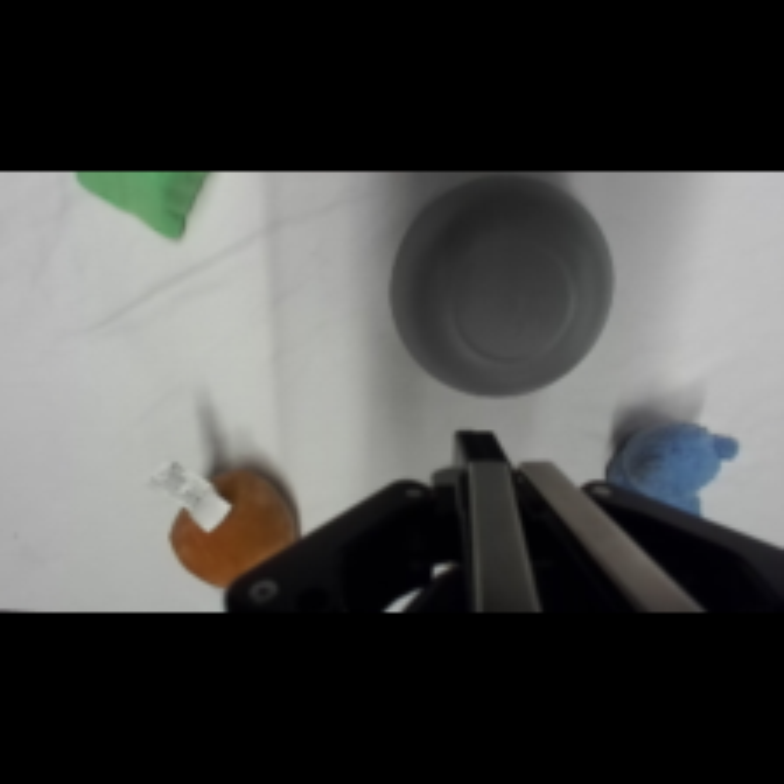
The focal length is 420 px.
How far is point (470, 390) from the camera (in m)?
0.329
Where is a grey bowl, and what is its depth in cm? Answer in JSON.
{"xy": [505, 285], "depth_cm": 28.8}
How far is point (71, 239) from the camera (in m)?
0.348
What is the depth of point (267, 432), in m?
0.397
